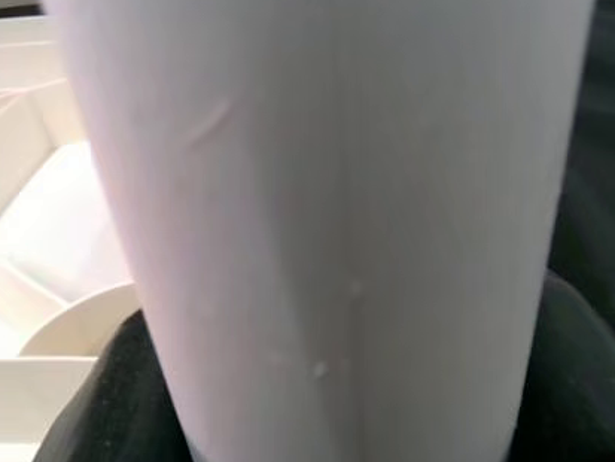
1. The spot located at (326,182) — depth, in metres?
Around 0.052 meters.
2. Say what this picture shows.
A smooth, pale grey tapered object fills the middle of the view very close to the camera, with dark gripper fingers on either side and white compartments on the left.
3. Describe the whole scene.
A blurry, pale grey object that narrows toward the bottom takes up most of the view, with a few small marks on its surface. Dark, rounded gripper fingers show at the lower left and lower right. Brightly lit white compartments are visible on the left, while the right side is dark.
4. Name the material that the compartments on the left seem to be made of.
White plastic, it seems
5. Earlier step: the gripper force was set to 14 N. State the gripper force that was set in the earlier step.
The gripper force was set to 14 N.
